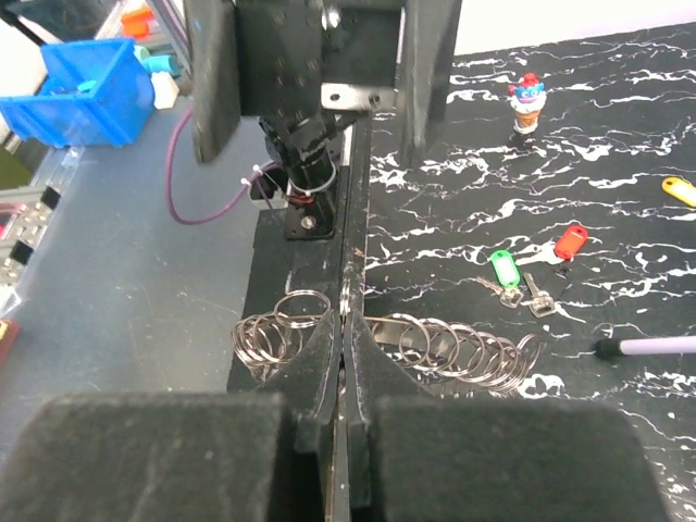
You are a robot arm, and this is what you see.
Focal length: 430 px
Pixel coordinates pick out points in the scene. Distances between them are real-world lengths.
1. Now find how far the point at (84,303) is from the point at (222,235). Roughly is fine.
21 cm
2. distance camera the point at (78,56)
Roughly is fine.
76 cm
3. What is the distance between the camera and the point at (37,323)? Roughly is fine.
59 cm
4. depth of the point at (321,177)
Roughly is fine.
56 cm
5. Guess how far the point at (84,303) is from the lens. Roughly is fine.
59 cm
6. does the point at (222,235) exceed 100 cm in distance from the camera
No
